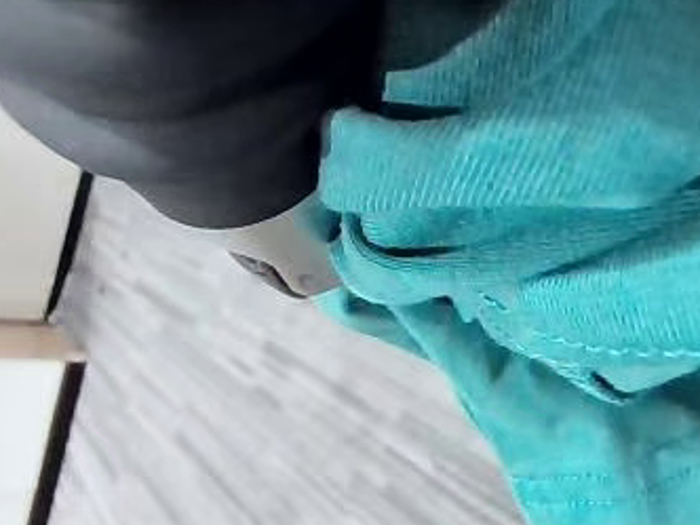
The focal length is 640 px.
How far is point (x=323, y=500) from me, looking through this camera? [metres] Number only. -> 1.269
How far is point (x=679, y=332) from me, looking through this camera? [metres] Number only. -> 0.064
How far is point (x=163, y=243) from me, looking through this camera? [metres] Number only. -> 2.221
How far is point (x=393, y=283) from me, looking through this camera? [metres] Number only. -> 0.078
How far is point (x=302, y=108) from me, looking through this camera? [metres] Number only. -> 0.063
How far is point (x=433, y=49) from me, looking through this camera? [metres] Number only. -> 0.058
